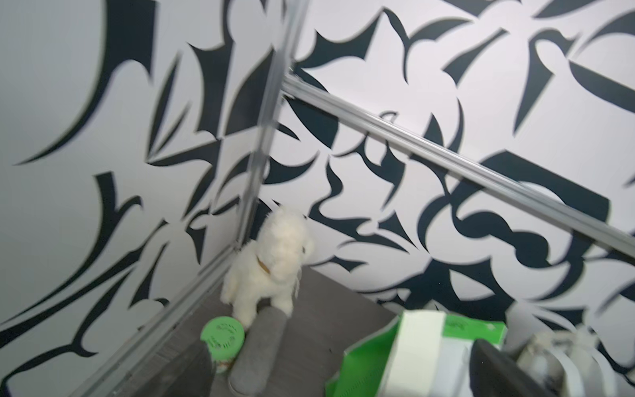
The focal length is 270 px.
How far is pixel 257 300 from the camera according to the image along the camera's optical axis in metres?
0.504

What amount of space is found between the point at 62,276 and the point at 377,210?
0.537 m

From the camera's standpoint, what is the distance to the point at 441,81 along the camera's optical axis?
0.503m

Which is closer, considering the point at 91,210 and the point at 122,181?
the point at 91,210

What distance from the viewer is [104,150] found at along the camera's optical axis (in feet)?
1.030

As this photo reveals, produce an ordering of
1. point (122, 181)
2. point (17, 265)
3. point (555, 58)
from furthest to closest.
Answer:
point (555, 58) → point (122, 181) → point (17, 265)

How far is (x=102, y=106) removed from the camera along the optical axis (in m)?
0.293

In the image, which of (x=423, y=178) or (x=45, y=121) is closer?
(x=45, y=121)

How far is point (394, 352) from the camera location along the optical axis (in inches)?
13.17

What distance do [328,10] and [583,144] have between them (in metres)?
0.534

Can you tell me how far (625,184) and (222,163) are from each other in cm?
77.3

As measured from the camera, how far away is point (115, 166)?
33.5cm

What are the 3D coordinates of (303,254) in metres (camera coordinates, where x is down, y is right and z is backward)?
(0.095, -0.022, -0.489)

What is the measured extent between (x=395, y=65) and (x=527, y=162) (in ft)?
1.039

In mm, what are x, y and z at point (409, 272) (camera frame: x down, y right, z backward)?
(177, 236, -660)

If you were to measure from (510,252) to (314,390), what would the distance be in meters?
0.498

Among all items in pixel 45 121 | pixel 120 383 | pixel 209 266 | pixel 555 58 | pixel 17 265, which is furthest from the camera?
pixel 209 266

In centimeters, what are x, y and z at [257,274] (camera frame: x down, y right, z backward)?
(12.6, -10.4, -47.8)

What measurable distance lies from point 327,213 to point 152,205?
36.9cm

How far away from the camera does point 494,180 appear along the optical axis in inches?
20.59

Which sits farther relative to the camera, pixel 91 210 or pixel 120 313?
pixel 120 313

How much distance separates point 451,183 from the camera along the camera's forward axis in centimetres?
56.3

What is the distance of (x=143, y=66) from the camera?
314 millimetres
